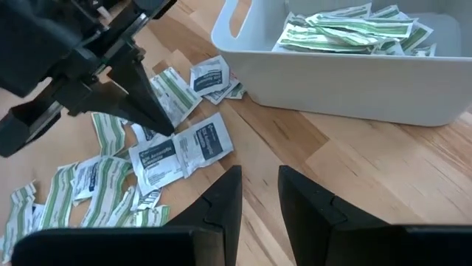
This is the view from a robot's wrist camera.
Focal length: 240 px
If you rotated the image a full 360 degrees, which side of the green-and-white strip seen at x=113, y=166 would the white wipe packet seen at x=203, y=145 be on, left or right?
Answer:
Right.
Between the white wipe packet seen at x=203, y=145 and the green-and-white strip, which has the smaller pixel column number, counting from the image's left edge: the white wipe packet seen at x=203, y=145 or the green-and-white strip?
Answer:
The green-and-white strip.
